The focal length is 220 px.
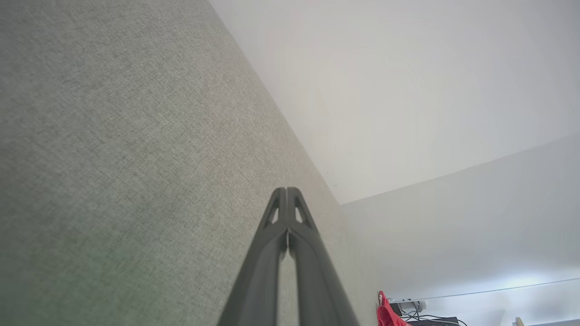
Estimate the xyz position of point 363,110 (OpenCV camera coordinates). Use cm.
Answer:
(19.9, -11.6, 59.9)

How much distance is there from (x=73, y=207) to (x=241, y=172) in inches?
5.11

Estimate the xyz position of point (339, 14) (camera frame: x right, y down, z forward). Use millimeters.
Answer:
(108, -301, 474)

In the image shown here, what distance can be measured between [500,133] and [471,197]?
24.4cm

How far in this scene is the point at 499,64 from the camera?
0.462 m

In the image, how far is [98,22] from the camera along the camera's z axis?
148 millimetres

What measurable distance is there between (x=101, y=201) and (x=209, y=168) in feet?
0.261

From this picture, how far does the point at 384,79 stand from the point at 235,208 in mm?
498

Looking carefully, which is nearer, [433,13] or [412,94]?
[433,13]

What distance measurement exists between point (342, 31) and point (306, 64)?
0.107m

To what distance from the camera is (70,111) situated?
0.383ft

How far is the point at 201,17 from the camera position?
274mm

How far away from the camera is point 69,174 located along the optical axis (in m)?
0.108

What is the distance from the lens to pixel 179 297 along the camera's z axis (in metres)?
0.134

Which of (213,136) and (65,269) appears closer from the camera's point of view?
(65,269)

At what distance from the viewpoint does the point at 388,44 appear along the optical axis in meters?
0.487

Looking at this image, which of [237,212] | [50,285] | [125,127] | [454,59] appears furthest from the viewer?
[454,59]

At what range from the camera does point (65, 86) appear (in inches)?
4.65

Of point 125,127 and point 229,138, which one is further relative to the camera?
point 229,138

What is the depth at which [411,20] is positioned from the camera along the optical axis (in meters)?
0.445

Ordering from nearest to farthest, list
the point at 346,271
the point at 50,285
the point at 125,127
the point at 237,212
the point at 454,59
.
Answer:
1. the point at 50,285
2. the point at 125,127
3. the point at 237,212
4. the point at 346,271
5. the point at 454,59

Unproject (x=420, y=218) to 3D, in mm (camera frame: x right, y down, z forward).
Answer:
(475, 240, 788)

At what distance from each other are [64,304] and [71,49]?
14.1 cm
